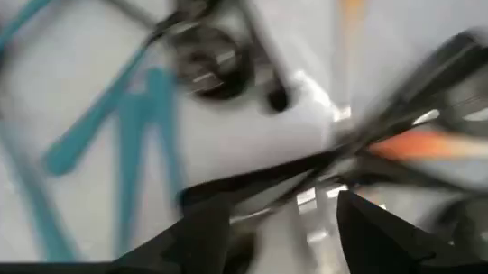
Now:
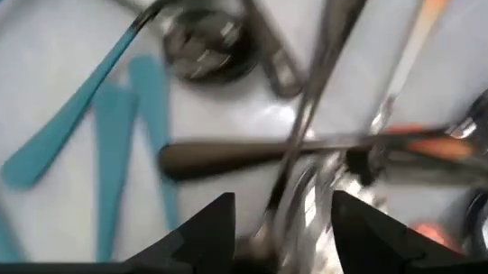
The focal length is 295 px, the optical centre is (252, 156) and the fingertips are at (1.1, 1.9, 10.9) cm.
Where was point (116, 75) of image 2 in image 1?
[136, 81]
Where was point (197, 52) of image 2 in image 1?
[204, 68]
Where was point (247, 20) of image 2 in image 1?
[248, 37]
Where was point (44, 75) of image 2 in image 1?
[73, 78]
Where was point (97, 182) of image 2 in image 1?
[119, 172]
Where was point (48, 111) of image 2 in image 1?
[77, 107]
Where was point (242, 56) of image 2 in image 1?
[241, 71]
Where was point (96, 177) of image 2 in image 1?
[118, 167]
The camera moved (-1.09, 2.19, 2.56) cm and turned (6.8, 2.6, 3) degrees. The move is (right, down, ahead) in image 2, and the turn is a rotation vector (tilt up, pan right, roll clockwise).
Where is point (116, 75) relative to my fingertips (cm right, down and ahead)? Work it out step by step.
Same point in image 1: (136, 81)
Lens distortion: small
Without the rotation = (136, 81) rotated by (-6.8, -2.6, -3) degrees = (120, 123)
Parallax in y = 123 - 75 = 48 px
Pixels from centre = 123 - 156 = -33 px
Depth = (focal length × move down - pixels from centre × move ahead) / parallax = (295 × 2.19 - (-33) × 2.56) / 48 = (646.05 - (-84.48)) / 48 = 730.53 / 48 = 15.2 cm
Right of the camera = (x - centre x) × depth / focal length = (116 - 252) × 15.2 / 295 = -7.0 cm
Down from the camera = (y - centre y) × depth / focal length = (75 - 156) × 15.2 / 295 = -4.2 cm
Offset = (right, down, depth) - fingertips = (-7.0, -4.2, 15.2) - (1.1, 1.9, 10.9) = (-8.1, -6.1, 4.3) cm
Is that point where the fingertips would close? no
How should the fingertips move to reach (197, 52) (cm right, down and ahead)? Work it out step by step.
Same point in image 1: (204, 68)
Lens distortion: small
Without the rotation = (204, 68) rotated by (-6.8, -2.6, -3) degrees = (188, 107)
Parallax in y = 107 - 52 = 55 px
Pixels from centre = 107 - 156 = -49 px
Depth = (focal length × move down - pixels from centre × move ahead) / parallax = (295 × 2.19 - (-49) × 2.56) / 55 = (646.05 - (-125.44)) / 55 = 771.49 / 55 = 14.0 cm
Right of the camera = (x - centre x) × depth / focal length = (197 - 252) × 14.0 / 295 = -2.6 cm
Down from the camera = (y - centre y) × depth / focal length = (52 - 156) × 14.0 / 295 = -4.9 cm
Offset = (right, down, depth) - fingertips = (-2.6, -4.9, 14.0) - (1.1, 1.9, 10.9) = (-3.7, -6.8, 3.1) cm
Is that point where the fingertips would close? no
